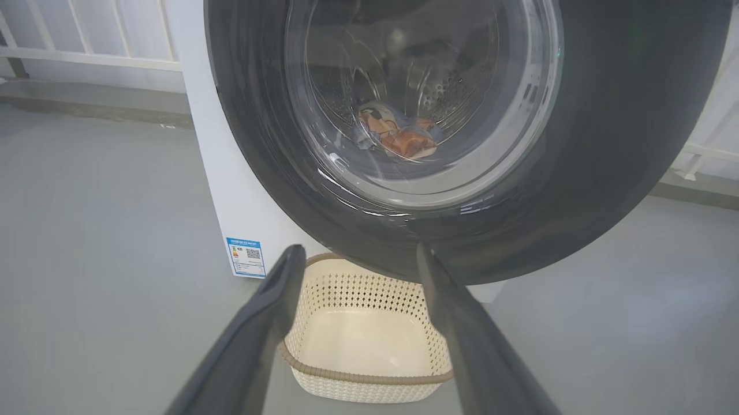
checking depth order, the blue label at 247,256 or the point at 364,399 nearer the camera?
The point at 364,399, by the look of it.
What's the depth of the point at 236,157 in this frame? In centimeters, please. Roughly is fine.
I'd estimate 43 cm.
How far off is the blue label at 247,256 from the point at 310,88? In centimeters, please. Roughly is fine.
About 35 cm, straight-line.
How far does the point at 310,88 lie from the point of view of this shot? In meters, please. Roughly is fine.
Maybe 0.38 m.
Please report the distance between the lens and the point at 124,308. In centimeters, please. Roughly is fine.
About 45 cm.
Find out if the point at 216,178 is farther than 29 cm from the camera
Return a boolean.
True
